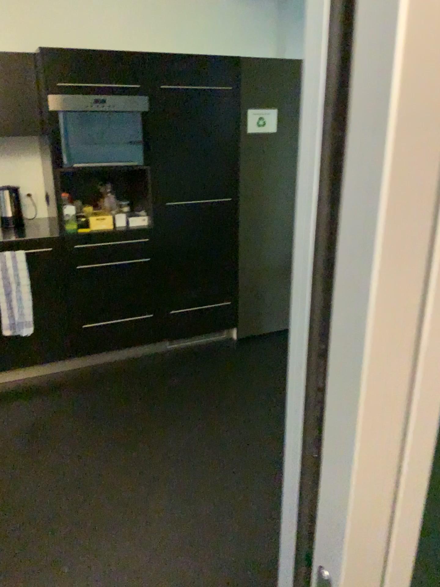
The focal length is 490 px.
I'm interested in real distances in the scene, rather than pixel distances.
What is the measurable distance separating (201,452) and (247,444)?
0.76 feet

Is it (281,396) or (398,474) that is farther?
(281,396)

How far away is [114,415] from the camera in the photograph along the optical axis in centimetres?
268

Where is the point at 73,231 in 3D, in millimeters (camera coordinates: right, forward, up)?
(-867, 2908, 330)

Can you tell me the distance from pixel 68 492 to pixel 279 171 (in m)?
2.32

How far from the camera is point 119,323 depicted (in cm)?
316

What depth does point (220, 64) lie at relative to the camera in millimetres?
2922

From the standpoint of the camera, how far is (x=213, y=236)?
3.25 meters

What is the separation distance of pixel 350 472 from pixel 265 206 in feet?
9.96

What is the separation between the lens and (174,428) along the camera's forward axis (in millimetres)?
2555

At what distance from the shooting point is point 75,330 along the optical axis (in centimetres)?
306

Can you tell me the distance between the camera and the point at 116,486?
7.05 feet

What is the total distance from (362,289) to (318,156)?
104mm

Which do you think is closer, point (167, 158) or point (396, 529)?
point (396, 529)

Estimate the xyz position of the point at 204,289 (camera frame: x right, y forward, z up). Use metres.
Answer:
(-0.10, 3.34, -0.01)

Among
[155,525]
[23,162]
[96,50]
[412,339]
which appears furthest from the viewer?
[23,162]

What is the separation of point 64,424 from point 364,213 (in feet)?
8.37

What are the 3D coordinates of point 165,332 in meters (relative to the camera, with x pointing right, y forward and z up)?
(-0.37, 3.32, -0.31)

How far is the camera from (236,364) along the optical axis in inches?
128

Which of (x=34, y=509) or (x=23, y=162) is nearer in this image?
(x=34, y=509)

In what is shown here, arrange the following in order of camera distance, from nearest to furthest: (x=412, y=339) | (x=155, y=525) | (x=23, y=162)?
1. (x=412, y=339)
2. (x=155, y=525)
3. (x=23, y=162)

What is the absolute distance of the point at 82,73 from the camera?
105 inches

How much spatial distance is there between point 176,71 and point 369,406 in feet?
9.25
